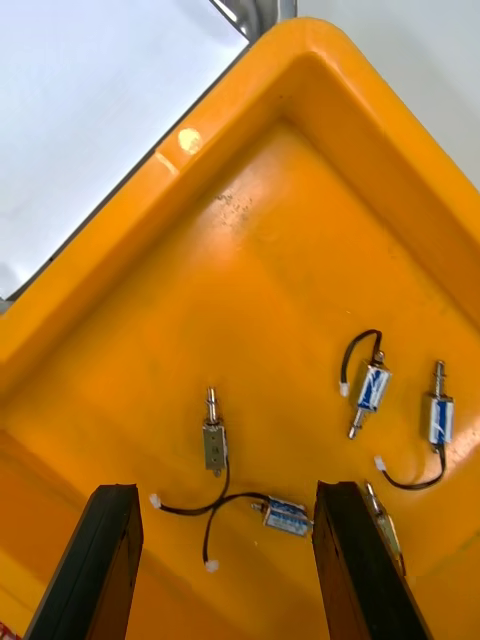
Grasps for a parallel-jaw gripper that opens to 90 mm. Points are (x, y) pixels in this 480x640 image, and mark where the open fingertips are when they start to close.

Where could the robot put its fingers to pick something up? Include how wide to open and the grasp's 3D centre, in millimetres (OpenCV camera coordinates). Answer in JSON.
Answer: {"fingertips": [[317, 350], [362, 369]], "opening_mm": 32, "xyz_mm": [70, 32, 250]}

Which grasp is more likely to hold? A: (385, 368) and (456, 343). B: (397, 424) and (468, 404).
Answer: B

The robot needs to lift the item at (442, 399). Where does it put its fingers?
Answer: [[404, 422], [460, 418]]

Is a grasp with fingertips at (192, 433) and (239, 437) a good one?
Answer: Yes

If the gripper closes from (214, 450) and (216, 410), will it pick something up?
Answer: No

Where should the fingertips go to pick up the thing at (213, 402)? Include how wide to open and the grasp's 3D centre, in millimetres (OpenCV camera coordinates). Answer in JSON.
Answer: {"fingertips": [[187, 434], [244, 432]], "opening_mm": 37, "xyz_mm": [-9, 80, 257]}

